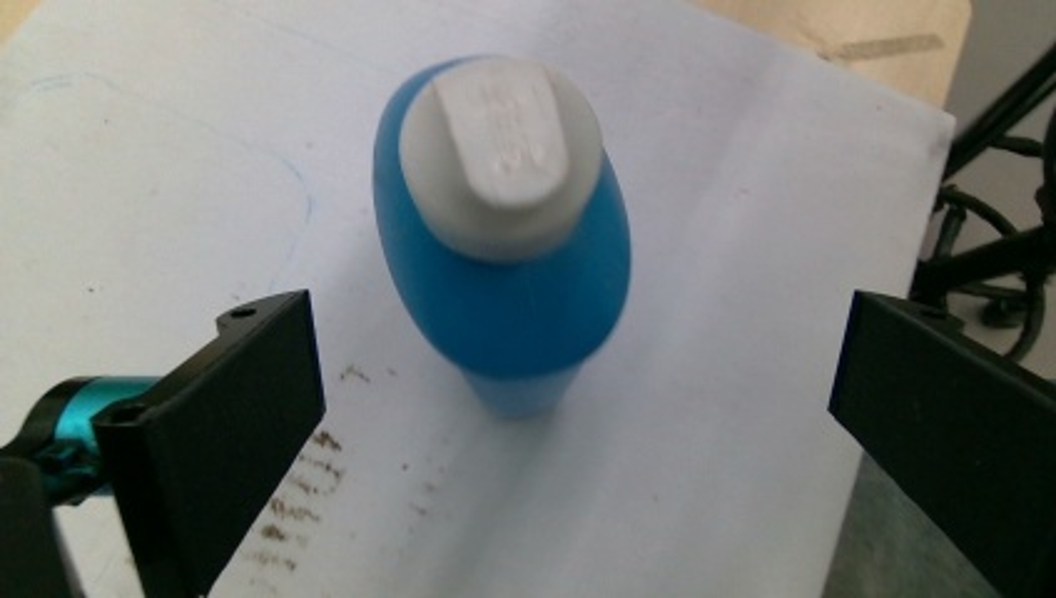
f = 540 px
[INFO] true width of the white cap: 30 millimeters
[INFO] the bottle range from camera: 76 millimeters
[INFO] lens-to-white cap distance: 77 millimeters
